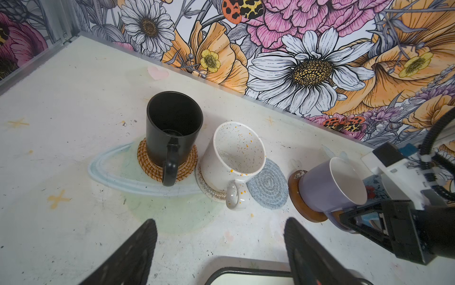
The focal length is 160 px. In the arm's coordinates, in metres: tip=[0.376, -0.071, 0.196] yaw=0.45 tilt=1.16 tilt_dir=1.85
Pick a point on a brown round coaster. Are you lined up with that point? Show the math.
Brown round coaster: pixel (298, 197)
Spot straight below the gripper: (175, 255)
Offset right in the picture ≈ 0.248 m
Offset up in the picture ≈ 0.098 m
Picture right, in the arm's axes = (cos(yaw), sin(yaw)) = (cos(0.45), sin(0.45)) = (0.900, 0.435)
Picture up, in the arm's axes = (-sin(yaw), cos(yaw)) = (-0.435, 0.900)
Move = offset right · picture right + offset up · picture up = 0.248 · (0.900, 0.435) + 0.098 · (-0.435, 0.900) = (0.181, 0.196) m
Target = tip + move = (0.376, -0.071) + (0.181, 0.196) = (0.557, 0.125) m
Distance to move = √(0.181² + 0.196²) = 0.267 m
Lined up (within 0.02 m)? 0.267 ≥ 0.02, so no
